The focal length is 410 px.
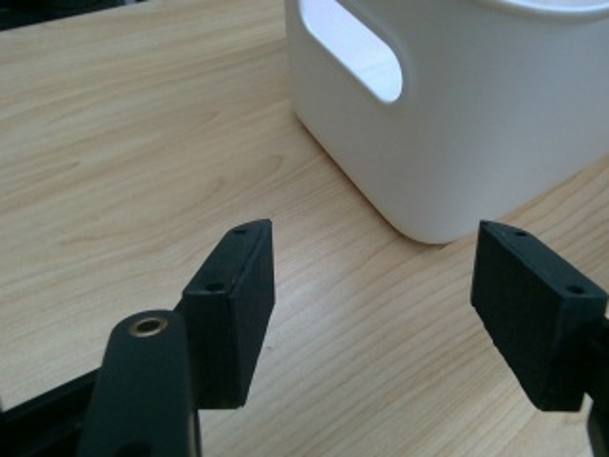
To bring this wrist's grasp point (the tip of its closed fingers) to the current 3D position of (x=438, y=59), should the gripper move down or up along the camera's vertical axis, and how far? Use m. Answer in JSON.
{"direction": "up", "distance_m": 0.069}

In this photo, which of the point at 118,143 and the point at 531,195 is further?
the point at 118,143

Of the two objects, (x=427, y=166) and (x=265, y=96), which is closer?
(x=427, y=166)

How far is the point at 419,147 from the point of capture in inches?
7.16

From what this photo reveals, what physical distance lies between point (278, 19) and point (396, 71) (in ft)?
0.42

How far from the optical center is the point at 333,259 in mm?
239

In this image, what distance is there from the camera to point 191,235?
0.808 feet

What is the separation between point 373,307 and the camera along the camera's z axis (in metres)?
0.22

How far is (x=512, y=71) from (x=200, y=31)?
30.8 cm

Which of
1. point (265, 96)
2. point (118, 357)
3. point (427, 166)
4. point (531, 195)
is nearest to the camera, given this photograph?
point (118, 357)

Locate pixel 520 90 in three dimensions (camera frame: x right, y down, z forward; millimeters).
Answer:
(78, -50, 144)

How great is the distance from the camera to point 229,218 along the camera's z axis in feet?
0.83

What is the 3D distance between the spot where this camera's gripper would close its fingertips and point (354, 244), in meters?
0.13

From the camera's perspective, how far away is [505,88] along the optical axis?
142 millimetres

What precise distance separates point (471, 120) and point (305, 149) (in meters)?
0.15

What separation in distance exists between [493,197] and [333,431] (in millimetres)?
143

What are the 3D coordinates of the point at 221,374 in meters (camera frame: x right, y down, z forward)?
(-0.015, 0.027, 0.077)

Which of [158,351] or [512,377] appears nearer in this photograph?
[158,351]

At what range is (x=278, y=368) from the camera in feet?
0.67

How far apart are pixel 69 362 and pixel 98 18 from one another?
310mm

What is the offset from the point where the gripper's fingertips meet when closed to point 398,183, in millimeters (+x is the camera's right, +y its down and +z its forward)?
(31, -31, 100)

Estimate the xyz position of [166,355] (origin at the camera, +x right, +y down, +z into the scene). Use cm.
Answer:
(-2.0, 1.9, 6.2)

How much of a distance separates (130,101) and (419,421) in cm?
28.6

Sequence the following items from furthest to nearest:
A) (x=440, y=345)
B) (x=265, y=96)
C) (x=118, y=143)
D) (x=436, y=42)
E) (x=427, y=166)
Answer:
(x=265, y=96) > (x=118, y=143) > (x=440, y=345) > (x=427, y=166) > (x=436, y=42)

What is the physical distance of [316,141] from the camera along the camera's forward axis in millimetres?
294

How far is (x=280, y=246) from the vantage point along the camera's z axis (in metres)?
0.24

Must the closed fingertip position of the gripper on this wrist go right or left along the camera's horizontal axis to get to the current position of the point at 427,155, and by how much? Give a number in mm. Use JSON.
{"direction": "right", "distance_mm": 37}
